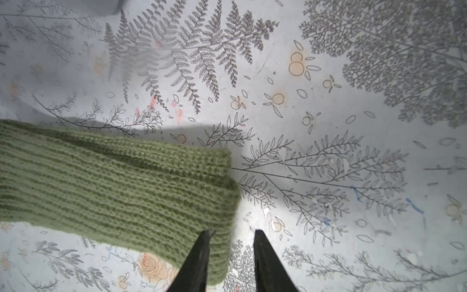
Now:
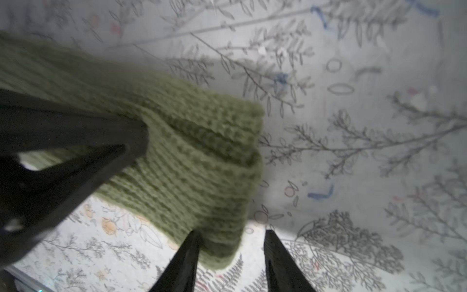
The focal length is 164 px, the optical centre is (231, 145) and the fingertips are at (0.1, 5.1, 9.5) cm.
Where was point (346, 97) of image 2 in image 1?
[368, 244]
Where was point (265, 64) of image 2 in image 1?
[316, 209]
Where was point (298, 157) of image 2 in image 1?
[331, 276]
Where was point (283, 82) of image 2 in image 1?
[327, 224]
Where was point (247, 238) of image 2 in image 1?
out of view
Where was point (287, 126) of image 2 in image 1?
[326, 253]
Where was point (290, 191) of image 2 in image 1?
out of view
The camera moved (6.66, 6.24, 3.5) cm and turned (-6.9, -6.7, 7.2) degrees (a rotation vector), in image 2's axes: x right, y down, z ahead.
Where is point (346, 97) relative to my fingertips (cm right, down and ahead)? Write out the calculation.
Match in image 1: (368, 244)
Lens distortion: small, but non-square pixels can throw off triangulation
Depth by eye: about 8.1 cm
Right of the camera: about 5.7 cm
Down from the camera: about -2.2 cm
Offset = (right, down, depth) - fingertips = (5.7, -2.2, 8.1) - (0.1, 5.1, 9.5) = (5.6, -7.3, -1.4) cm
Would the fingertips close on that exact spot? no
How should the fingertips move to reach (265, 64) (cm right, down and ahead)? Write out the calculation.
Match in image 1: (316, 209)
Lens distortion: small, but non-square pixels can throw off triangulation
Depth by eye: about 8.8 cm
Right of the camera: about 1.9 cm
Down from the camera: about -4.1 cm
Offset = (right, down, depth) - fingertips = (1.9, -4.1, 8.8) - (0.1, 5.1, 9.5) = (1.8, -9.2, -0.7) cm
Would the fingertips close on that exact spot? no
